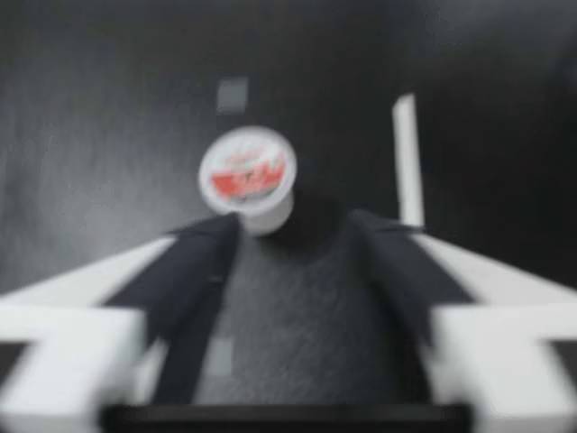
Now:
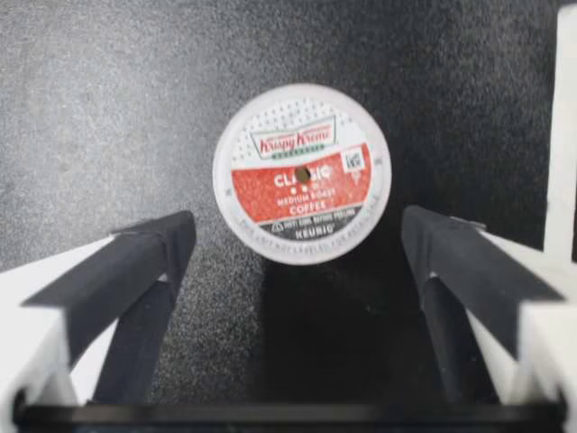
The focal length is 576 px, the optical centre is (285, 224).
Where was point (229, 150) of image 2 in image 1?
[208, 164]
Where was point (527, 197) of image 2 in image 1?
[387, 192]
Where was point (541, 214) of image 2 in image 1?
[396, 201]
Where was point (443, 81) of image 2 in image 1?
[333, 137]
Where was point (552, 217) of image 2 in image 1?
[402, 202]
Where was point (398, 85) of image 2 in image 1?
[307, 141]
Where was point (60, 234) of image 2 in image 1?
[110, 240]
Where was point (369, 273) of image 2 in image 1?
[297, 244]
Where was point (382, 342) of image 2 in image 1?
[308, 283]
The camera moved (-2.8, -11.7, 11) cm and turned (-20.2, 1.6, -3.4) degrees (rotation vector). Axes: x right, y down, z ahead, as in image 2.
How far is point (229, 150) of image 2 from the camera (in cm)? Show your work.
Same point in image 1: (208, 164)
Lens distortion: small
With the camera's turn undone = (208, 164) rotated by (20.2, -1.6, 3.4) degrees = (193, -65)
Parallax in y = -65 - 150 = -215 px
Pixels from centre = -65 - 224 = -289 px
Depth = (focal length * move down - pixels from centre * move ahead) / parallax = (576 * (-11.7) - (-289) * 11) / (-215) = (-6739.2 - (-3179)) / (-215) = -3560.2 / (-215) = 16.6 cm
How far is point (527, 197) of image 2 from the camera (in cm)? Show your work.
Same point in image 1: (387, 192)
Lens distortion: small
With the camera's turn undone = (387, 192) rotated by (20.2, -1.6, 3.4) degrees = (387, -18)
Parallax in y = -18 - 197 = -215 px
Pixels from centre = -18 - 224 = -242 px
Depth = (focal length * move down - pixels from centre * move ahead) / parallax = (576 * (-11.7) - (-242) * 11) / (-215) = (-6739.2 - (-2662)) / (-215) = -4077.2 / (-215) = 19.0 cm
